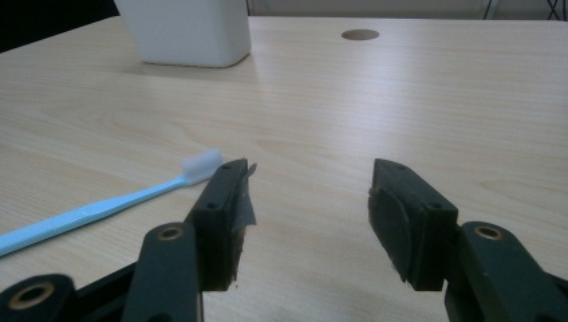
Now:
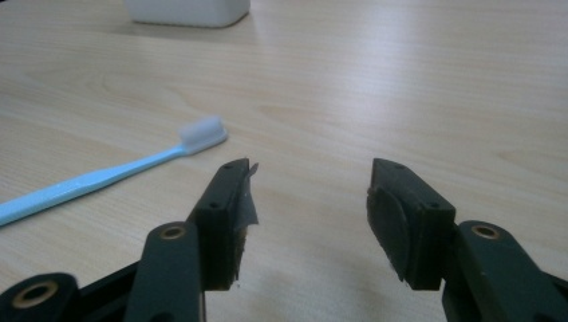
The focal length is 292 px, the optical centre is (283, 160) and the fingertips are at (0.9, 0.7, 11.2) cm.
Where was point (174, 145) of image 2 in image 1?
[176, 176]
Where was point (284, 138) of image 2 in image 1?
[280, 170]
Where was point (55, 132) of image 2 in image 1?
[65, 164]
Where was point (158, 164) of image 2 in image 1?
[161, 194]
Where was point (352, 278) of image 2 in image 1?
[342, 303]
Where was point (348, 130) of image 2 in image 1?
[341, 162]
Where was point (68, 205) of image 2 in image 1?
[73, 233]
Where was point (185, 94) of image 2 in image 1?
[188, 129]
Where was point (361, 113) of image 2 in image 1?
[352, 146]
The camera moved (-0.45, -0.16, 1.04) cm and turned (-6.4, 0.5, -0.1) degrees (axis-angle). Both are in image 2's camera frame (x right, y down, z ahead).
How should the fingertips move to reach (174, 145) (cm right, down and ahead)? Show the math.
In image 1: (176, 176)
Lens distortion: small
Corrected for the turn = (176, 176) rotated by (6.4, -0.5, 0.1) degrees = (173, 143)
Disparity in y = 143 - 145 = -2 px, too small to triangulate
Depth ≈ 18.4 cm
Right of the camera = (x - centre x) × depth / focal length = (174 - 283) × 18.4 / 292 = -6.9 cm
Down from the camera = (y - centre y) × depth / focal length = (145 - 160) × 18.4 / 292 = -0.9 cm
From the fingertips = (right, down, depth) - fingertips = (-6.9, -0.9, 18.4) - (0.9, 0.7, 11.2) = (-7.8, -1.6, 7.2) cm
Between the fingers? no
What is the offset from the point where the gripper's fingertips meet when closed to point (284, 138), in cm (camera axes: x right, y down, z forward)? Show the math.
In image 1: (280, 170)
Lens distortion: small
Corrected for the turn = (280, 170) rotated by (6.4, -0.5, 0.1) degrees = (277, 137)
Disparity in x = 277 - 284 = -7 px, too small to triangulate
Depth ≈ 18.0 cm
Right of the camera = (x - centre x) × depth / focal length = (284 - 283) × 18.0 / 292 = 0.1 cm
Down from the camera = (y - centre y) × depth / focal length = (138 - 160) × 18.0 / 292 = -1.4 cm
From the fingertips = (right, down, depth) - fingertips = (0.1, -1.4, 18.0) - (0.9, 0.7, 11.2) = (-0.8, -2.1, 6.8) cm
Between the fingers? no
